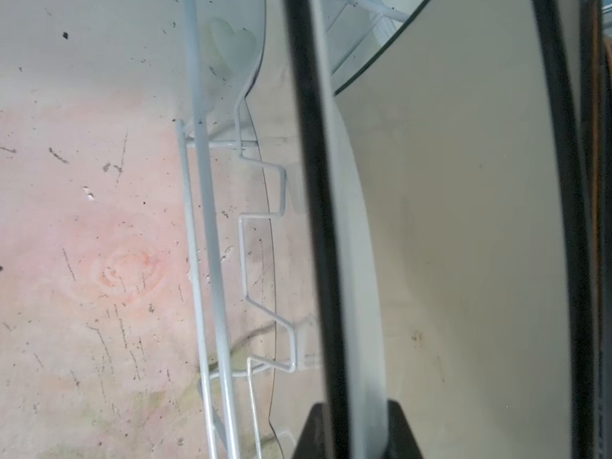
Prompt: Give me the range from the camera to the surface at (305, 409). Answer in centimeters.
Response: 30.8cm

Prompt: Give me the range from the camera to the surface at (123, 359). Answer in centimeters.
Response: 23.7cm

Prompt: Give me the range from the camera to the surface at (199, 219). Answer in centimeters.
Response: 25.7cm

